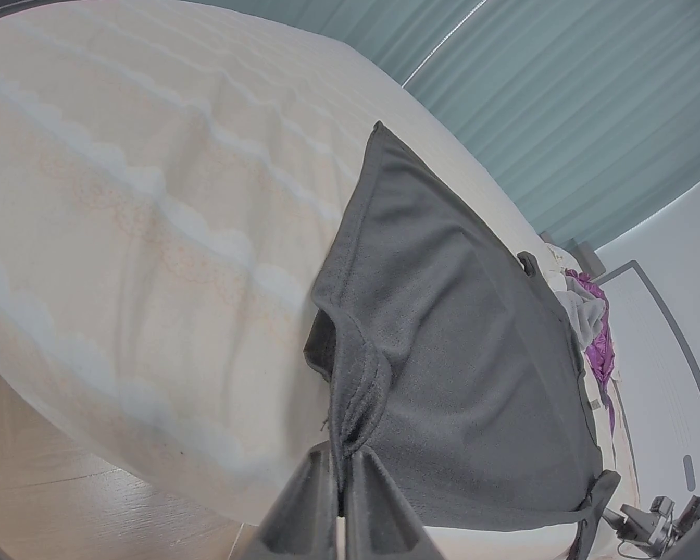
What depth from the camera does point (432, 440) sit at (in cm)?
12.6

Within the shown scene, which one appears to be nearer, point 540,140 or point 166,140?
point 166,140

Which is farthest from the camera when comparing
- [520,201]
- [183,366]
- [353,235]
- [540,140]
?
[520,201]

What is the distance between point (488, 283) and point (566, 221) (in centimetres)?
194.8

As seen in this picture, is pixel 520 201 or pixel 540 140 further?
pixel 520 201

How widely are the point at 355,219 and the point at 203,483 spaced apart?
17.3cm

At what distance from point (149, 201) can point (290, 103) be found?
205 mm

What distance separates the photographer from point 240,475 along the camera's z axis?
0.083 m

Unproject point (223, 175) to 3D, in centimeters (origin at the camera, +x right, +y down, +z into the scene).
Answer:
(-7.0, -6.0, 14.0)

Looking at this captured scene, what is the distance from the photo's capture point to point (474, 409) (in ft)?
0.527

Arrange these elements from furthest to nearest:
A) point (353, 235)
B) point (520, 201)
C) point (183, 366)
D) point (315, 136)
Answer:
point (520, 201)
point (315, 136)
point (353, 235)
point (183, 366)

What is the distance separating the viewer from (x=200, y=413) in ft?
0.269

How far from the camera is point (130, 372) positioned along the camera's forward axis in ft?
0.243

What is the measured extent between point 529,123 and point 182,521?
2.106m

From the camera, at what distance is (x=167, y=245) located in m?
0.100

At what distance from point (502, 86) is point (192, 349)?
1832 mm

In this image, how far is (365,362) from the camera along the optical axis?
112mm

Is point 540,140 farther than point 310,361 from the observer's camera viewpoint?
Yes

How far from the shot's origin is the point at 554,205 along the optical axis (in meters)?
1.550

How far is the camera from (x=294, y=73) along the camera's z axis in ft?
1.045

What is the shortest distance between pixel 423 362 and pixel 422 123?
71.4cm

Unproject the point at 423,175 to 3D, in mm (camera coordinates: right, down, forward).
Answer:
(84, -120, 298)

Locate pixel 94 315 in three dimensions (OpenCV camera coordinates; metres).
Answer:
(-0.091, 0.010, 0.073)
